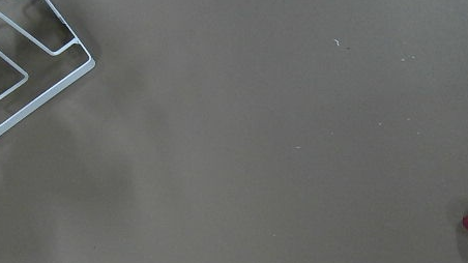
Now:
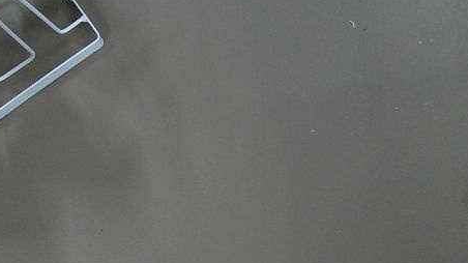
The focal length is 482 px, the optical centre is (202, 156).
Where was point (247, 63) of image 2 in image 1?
[235, 82]
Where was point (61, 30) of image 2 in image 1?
[53, 52]
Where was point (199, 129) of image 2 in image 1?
[188, 147]
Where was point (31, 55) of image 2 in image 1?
[24, 77]
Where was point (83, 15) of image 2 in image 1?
[75, 37]
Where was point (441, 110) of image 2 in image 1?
[424, 125]
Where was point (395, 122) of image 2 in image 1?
[379, 138]
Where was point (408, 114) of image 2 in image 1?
[392, 130]
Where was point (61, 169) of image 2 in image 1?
[54, 187]
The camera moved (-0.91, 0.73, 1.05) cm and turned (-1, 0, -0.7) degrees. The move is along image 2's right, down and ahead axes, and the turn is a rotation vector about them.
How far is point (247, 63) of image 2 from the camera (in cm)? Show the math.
Same point in image 1: (235, 82)
Lens distortion: small
Corrected for the turn = (235, 82) rotated by (1, 0, 0.7) degrees = (236, 74)
Disparity in x = 236 - 247 = -11 px
Pixels from centre = 236 - 202 = 34 px
Depth = (focal length · move right - pixels from centre · move ahead) / disparity = (482 · (-0.91) - 34 · 1.05) / (-11) = (-438.62 - 35.7) / (-11) = -474.32 / (-11) = 43.1 cm
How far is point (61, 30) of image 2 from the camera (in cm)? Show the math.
Same point in image 1: (53, 52)
Lens distortion: small
Corrected for the turn = (53, 52) rotated by (1, 0, 0.7) degrees = (54, 41)
Disparity in y = 41 - 30 = 11 px
Pixels from centre = 41 - 156 = -115 px
Depth = (focal length · move down - pixels from centre · move ahead) / disparity = (482 · 0.73 - (-115) · 1.05) / 11 = (351.86 - (-120.75)) / 11 = 472.61 / 11 = 43.0 cm
